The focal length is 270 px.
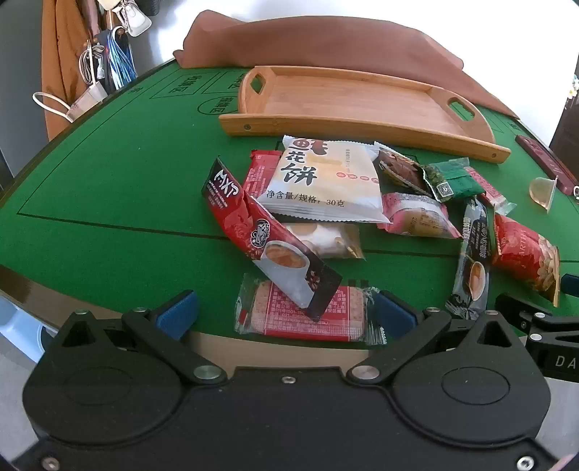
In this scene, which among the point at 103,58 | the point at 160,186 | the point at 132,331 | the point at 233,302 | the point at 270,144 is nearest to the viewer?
the point at 132,331

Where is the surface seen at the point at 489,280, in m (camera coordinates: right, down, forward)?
(0.153, 0.038, 0.160)

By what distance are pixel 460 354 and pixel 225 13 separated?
1182mm

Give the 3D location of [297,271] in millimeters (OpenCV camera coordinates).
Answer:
(5, 22, 143)

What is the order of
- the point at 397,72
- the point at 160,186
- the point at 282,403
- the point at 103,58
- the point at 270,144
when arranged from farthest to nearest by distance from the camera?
the point at 103,58 → the point at 397,72 → the point at 270,144 → the point at 160,186 → the point at 282,403

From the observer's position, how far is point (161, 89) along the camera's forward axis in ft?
1.474

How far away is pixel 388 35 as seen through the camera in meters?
0.507

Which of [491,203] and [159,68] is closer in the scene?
[491,203]

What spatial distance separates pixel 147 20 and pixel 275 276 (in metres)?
0.906

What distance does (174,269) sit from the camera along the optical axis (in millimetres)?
170

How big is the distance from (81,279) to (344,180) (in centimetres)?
21.6

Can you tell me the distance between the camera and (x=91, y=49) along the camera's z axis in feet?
1.858

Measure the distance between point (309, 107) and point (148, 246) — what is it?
0.860 ft

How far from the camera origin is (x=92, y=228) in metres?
0.196

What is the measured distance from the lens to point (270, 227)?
6.21 inches

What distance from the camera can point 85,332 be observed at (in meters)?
0.071

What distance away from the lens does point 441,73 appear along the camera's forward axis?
0.477 meters

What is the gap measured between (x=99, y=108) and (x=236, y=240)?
501 millimetres

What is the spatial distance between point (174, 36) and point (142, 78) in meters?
0.565

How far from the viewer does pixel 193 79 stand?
19.14 inches

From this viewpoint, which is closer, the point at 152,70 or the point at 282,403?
the point at 282,403

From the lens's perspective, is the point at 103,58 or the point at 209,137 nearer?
the point at 209,137

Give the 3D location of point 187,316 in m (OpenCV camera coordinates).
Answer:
(-0.050, 0.043, 0.124)
